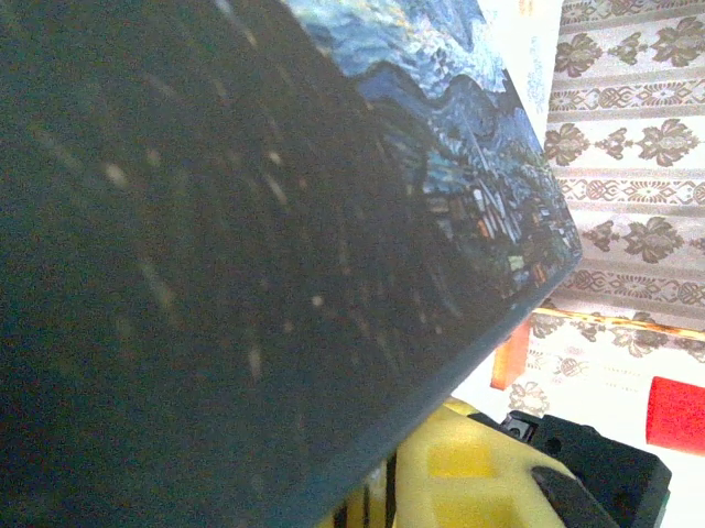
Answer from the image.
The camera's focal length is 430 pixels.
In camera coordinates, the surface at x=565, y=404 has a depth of 677 millimeters.
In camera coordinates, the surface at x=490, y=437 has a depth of 72 millimeters.
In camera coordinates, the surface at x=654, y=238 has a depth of 622 millimeters.
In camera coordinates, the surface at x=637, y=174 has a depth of 635 millimeters.
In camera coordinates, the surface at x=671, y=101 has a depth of 613 millimeters.
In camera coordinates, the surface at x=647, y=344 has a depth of 621 millimeters.
